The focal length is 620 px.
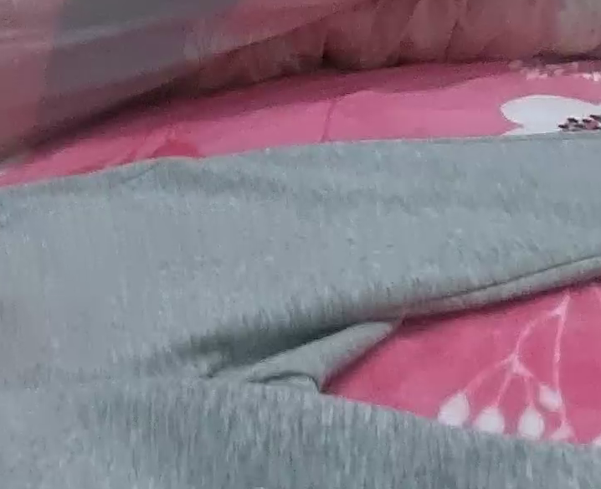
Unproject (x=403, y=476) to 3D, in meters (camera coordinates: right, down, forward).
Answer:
(0.025, 0.056, 0.144)

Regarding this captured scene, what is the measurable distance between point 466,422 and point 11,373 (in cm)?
16.0

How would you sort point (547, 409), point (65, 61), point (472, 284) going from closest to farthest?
point (547, 409), point (472, 284), point (65, 61)

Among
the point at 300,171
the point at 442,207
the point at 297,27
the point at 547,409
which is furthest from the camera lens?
the point at 297,27

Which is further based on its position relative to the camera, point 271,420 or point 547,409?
point 547,409

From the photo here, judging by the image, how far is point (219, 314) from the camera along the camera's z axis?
22.7 cm

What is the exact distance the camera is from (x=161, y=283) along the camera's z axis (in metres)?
0.26

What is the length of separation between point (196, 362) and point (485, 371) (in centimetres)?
10.2

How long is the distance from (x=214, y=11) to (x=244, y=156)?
151 mm

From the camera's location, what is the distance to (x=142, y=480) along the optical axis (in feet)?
0.50

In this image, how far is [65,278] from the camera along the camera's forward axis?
0.899ft

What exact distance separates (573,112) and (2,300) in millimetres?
478

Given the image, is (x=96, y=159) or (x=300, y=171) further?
(x=96, y=159)

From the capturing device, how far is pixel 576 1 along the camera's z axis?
0.63 m

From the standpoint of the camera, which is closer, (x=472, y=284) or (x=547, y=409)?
(x=547, y=409)

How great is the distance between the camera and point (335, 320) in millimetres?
225

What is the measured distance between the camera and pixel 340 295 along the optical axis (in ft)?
0.77

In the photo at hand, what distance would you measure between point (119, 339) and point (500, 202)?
0.703 ft

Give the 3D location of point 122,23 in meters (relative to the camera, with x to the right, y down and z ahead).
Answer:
(-0.136, -0.172, 0.446)

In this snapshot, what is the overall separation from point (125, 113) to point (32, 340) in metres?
0.34

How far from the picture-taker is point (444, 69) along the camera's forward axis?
61.7cm

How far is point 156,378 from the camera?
0.20 meters

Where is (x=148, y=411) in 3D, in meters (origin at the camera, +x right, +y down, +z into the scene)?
(-0.044, 0.046, 0.171)
